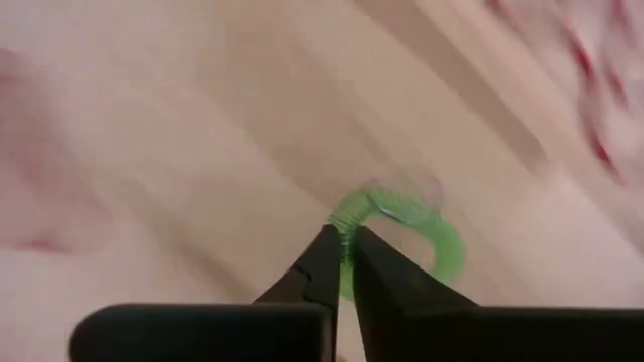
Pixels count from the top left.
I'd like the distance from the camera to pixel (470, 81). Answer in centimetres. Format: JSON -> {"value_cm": 14.5}
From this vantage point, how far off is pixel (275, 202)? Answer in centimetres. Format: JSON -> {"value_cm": 13.8}
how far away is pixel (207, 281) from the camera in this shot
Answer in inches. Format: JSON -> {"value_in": 5.3}
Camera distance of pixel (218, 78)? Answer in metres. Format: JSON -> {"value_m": 0.133}
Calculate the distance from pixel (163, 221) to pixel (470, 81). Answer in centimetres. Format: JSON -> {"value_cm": 14.5}
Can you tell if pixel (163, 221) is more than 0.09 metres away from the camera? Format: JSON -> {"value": true}
